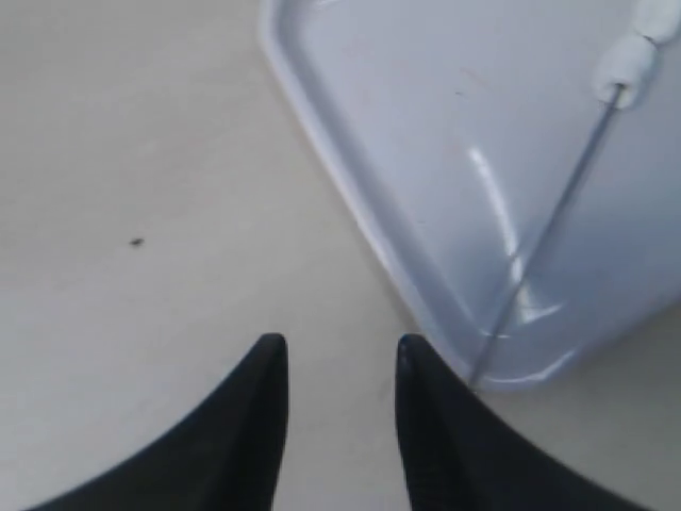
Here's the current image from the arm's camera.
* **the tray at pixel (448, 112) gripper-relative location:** 4.4cm right, 4.2cm up and 12.1cm forward
